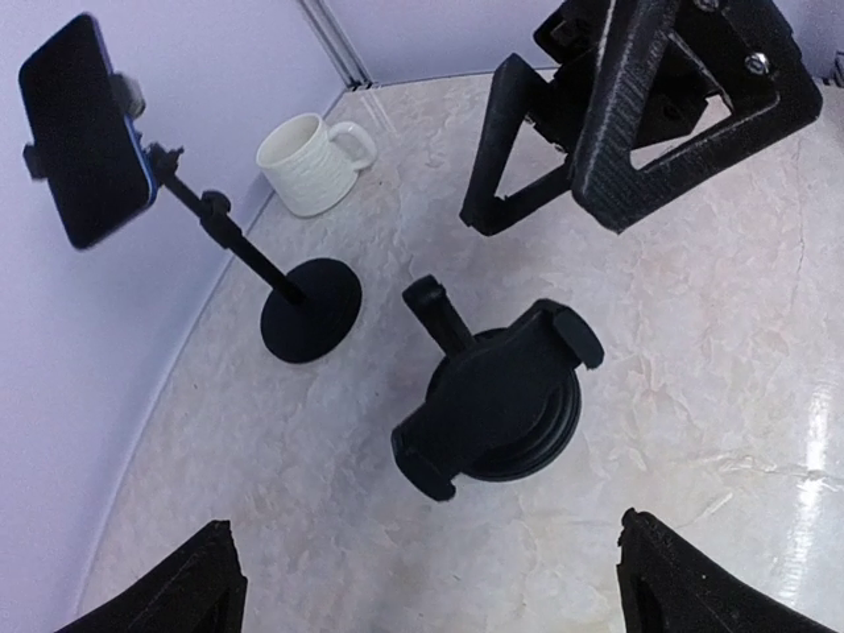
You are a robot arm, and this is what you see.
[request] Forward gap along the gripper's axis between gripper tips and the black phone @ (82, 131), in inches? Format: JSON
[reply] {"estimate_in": 6.9}
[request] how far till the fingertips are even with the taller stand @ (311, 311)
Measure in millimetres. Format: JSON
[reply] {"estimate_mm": 324}
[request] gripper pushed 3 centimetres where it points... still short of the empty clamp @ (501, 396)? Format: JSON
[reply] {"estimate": true}
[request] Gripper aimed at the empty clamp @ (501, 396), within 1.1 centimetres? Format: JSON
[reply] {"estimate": false}
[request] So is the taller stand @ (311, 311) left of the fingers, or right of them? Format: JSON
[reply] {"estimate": "left"}
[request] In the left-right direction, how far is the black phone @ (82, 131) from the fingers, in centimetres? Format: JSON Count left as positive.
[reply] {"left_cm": 20.4}
